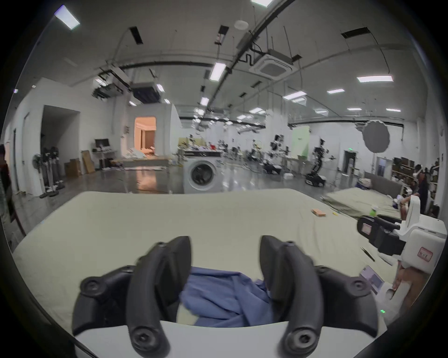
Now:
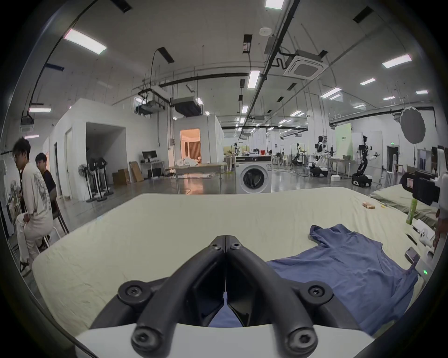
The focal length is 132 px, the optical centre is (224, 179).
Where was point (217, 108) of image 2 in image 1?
[176, 97]
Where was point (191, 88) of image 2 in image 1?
[153, 73]
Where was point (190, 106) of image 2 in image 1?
[149, 92]
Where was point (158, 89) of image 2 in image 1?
[119, 71]
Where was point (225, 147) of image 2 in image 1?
[180, 138]
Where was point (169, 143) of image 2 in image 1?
[123, 131]
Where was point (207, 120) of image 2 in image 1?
[164, 108]
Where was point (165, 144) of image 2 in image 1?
[119, 132]
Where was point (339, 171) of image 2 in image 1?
[293, 170]
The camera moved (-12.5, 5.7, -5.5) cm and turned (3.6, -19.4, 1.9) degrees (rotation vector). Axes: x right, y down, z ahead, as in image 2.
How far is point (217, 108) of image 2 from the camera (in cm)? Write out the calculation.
Match in image 1: (176, 97)
Lens distortion: too large to triangulate
Depth ≈ 854.4 cm
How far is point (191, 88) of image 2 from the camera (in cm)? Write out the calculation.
Match in image 1: (153, 73)
Lens distortion: too large to triangulate
Depth ≈ 672.9 cm
